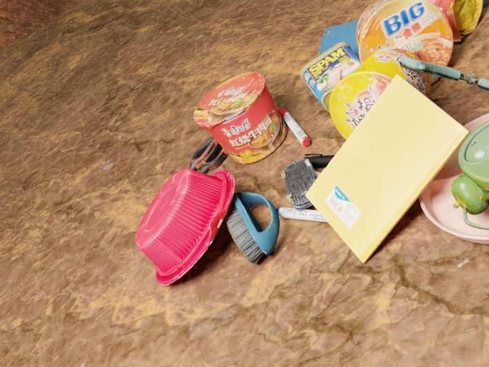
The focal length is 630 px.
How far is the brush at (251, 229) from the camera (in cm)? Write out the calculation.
Opposite edges: (252, 192), (252, 263)
Physical size across the view ≈ 10.0 cm
Size in pixels = 263 − 192 = 71 px
Depth = focal length × physical size ÷ size in pixels = 630 × 10.0 ÷ 71 = 88.7 cm
